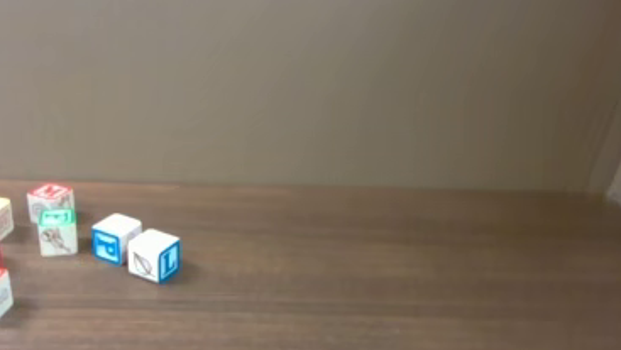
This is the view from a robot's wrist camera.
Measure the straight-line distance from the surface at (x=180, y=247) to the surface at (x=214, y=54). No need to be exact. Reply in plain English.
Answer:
Taking depth into account, the surface at (x=180, y=247) and the surface at (x=214, y=54) are 22 cm apart.
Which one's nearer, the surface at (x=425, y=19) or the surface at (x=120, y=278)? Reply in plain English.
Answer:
Of the surface at (x=425, y=19) and the surface at (x=120, y=278), the shallower in depth is the surface at (x=120, y=278).
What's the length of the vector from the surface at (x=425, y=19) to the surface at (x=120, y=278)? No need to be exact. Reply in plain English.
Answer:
The distance of the surface at (x=425, y=19) from the surface at (x=120, y=278) is about 41 cm.
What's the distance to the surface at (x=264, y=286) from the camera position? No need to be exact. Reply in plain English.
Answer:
Seen from the camera, the surface at (x=264, y=286) lies at a depth of 45 cm.
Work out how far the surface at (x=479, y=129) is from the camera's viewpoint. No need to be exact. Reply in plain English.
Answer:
The estimated depth of the surface at (x=479, y=129) from the camera is 66 cm.
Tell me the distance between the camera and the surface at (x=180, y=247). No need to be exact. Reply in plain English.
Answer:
The surface at (x=180, y=247) is at a depth of 45 cm.
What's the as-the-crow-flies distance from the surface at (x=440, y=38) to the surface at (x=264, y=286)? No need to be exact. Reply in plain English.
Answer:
As the crow flies, the surface at (x=440, y=38) to the surface at (x=264, y=286) is 34 cm.
